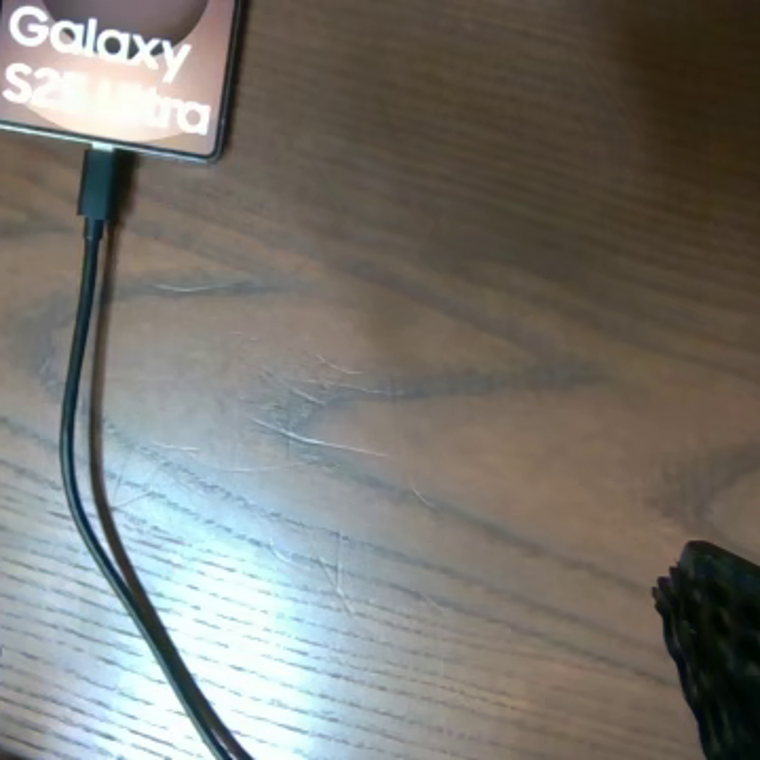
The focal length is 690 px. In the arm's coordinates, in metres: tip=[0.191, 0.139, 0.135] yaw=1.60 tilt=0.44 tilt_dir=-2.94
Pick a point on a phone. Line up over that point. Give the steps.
Phone: pixel (108, 66)
Where the gripper would land: (335, 478)
Error right in the image ≈ -0.078 m
Error up in the image ≈ 0.140 m
Image right, in the arm's axes = (cos(yaw), sin(yaw)) = (cos(1.60), sin(1.60)) = (-0.029, 1.000)
Image up, in the arm's axes = (-sin(yaw), cos(yaw)) = (-1.000, -0.029)
Move = error right × image right + error up × image up = -0.078 × (-0.029, 1.000) + 0.140 × (-1.000, -0.029) = (-0.138, -0.082) m
Target = tip + move = (0.191, 0.139) + (-0.138, -0.082) = (0.053, 0.057) m
Length of the move = √((-0.138)² + (-0.082)²) = 0.161 m
Lined up already (within 0.02 m)? 0.161 ≥ 0.02, so no
